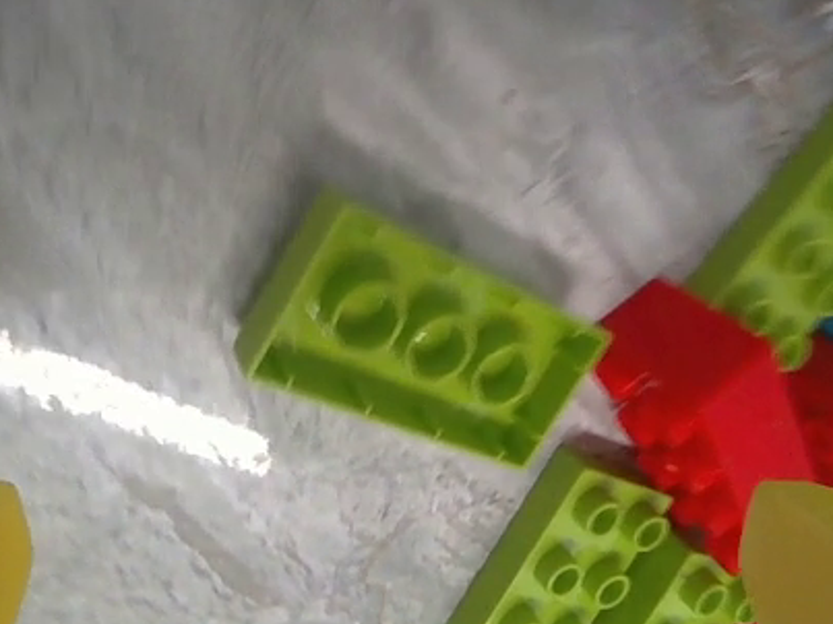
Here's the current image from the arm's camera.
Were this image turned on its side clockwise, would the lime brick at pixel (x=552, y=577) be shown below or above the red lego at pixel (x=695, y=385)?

above

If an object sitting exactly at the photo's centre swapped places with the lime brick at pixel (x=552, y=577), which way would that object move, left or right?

right

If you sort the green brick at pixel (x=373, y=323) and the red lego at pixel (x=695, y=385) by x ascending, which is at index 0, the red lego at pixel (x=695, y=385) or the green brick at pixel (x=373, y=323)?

the green brick

